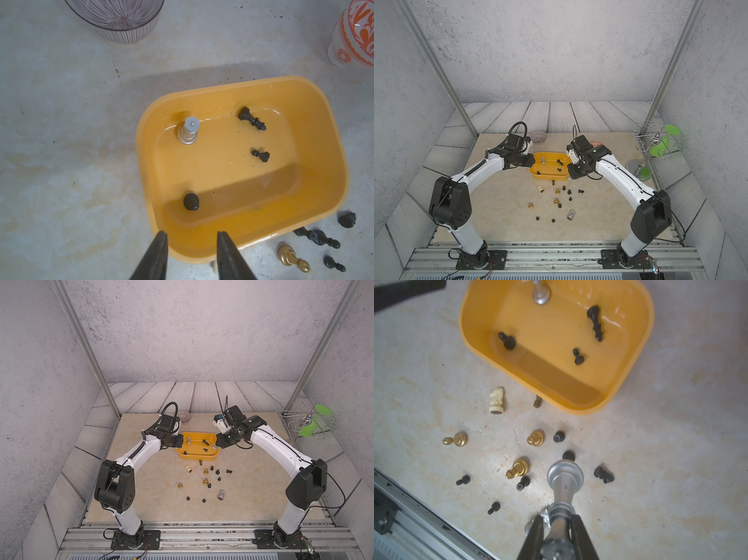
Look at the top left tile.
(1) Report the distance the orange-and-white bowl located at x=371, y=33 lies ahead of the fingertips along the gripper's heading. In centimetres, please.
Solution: 27
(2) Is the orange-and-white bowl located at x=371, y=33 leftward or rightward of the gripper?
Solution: right
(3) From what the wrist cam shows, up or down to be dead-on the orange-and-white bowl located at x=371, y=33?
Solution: up
